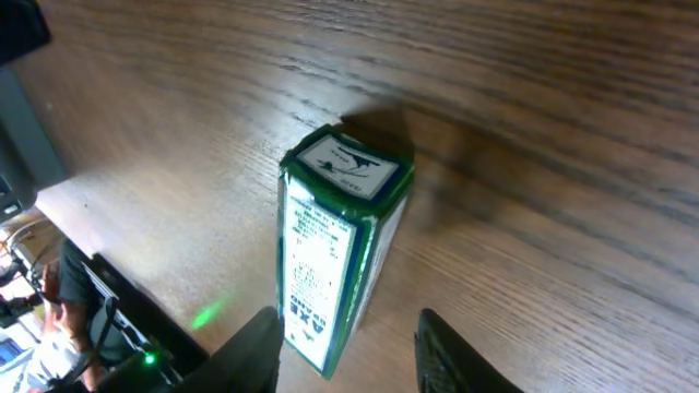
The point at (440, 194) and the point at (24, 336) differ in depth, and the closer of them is the point at (440, 194).
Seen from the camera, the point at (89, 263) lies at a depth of 49 centimeters.
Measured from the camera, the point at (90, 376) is 37 centimeters away.
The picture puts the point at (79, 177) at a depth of 35 centimeters.
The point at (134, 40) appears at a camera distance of 16 centimeters.
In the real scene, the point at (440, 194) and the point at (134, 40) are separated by 16 centimeters, point to point.
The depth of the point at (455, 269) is 11 centimeters.
